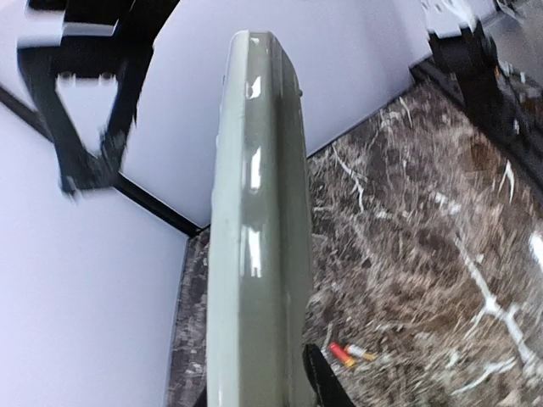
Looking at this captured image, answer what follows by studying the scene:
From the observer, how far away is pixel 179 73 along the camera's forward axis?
53.8 centimetres

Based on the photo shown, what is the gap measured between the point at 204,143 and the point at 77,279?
0.421 m

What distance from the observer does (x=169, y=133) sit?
2.099ft

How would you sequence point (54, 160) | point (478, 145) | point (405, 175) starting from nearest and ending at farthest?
1. point (478, 145)
2. point (405, 175)
3. point (54, 160)

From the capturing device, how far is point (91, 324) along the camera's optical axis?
0.489 m

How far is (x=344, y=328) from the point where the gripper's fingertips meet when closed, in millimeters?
291

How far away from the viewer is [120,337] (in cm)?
52.5

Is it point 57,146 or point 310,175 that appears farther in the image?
point 310,175

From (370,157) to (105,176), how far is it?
459 mm

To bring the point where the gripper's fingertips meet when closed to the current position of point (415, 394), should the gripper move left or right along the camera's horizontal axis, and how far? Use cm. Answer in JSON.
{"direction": "right", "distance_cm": 15.8}

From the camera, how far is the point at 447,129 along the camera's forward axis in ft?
1.265

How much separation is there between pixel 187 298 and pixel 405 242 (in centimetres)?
49.4

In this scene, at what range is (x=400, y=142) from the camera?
0.444 meters

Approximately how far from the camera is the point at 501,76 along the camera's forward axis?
33.7 centimetres

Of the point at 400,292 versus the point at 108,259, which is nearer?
the point at 400,292

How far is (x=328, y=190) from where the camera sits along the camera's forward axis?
51.0 centimetres

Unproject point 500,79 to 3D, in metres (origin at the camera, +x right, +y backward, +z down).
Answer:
(0.387, -0.336, -0.206)

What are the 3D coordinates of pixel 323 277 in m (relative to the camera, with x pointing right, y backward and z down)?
(0.087, -0.415, 0.107)

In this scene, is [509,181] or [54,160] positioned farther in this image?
[54,160]

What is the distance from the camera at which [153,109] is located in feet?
1.945

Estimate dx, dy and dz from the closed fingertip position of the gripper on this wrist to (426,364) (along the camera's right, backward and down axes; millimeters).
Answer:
(172, -154, 117)

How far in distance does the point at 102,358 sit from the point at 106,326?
70 mm

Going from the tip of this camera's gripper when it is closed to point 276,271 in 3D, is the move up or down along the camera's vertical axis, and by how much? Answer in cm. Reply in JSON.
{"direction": "up", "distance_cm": 4.2}

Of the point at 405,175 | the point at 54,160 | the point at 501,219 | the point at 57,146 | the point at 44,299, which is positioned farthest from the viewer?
the point at 54,160

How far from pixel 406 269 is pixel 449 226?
0.077 m

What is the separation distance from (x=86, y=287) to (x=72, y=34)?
576mm

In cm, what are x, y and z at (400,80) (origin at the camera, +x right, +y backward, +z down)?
(29.8, -55.2, -27.4)
